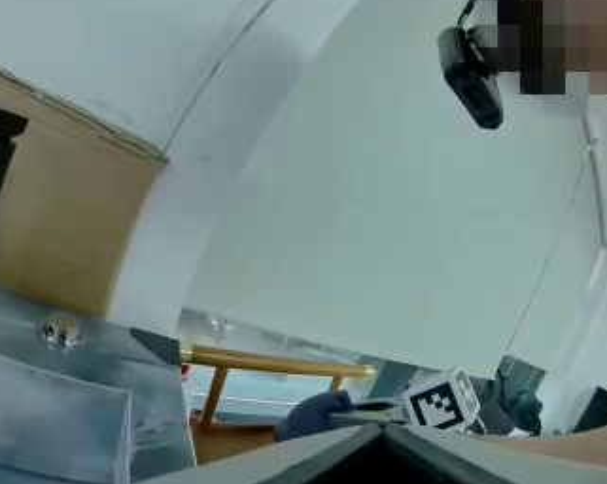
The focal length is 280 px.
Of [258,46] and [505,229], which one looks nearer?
[258,46]

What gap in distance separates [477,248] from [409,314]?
41.1cm

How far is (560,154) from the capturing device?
119.3cm

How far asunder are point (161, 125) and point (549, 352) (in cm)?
307.1

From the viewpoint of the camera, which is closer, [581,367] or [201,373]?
[201,373]

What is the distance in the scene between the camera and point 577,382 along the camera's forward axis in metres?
2.125

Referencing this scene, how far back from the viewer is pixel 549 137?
1093 mm

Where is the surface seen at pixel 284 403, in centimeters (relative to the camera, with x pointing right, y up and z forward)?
(-8.7, -56.0, 92.0)

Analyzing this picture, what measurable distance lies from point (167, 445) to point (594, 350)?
4209mm

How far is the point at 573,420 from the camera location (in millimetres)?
1944

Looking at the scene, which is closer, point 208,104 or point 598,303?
point 208,104

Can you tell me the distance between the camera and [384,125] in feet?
2.320

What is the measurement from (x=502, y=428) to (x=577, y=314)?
2.071 meters

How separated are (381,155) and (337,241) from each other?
0.251 meters

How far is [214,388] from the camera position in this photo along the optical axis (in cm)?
40.8

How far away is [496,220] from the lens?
1006 mm

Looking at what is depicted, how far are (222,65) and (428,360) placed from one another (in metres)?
1.125

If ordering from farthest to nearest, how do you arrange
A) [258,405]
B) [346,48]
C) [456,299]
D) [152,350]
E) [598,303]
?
[598,303] > [456,299] > [258,405] > [346,48] > [152,350]

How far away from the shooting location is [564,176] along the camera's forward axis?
1.266 m

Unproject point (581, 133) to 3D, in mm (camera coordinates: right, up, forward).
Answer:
(1759, 817, 1305)

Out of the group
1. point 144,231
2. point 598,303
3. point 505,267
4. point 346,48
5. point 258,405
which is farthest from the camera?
point 598,303

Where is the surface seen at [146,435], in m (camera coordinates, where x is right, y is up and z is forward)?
(-0.128, -0.140, 0.185)

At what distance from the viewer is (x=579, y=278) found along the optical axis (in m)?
1.857
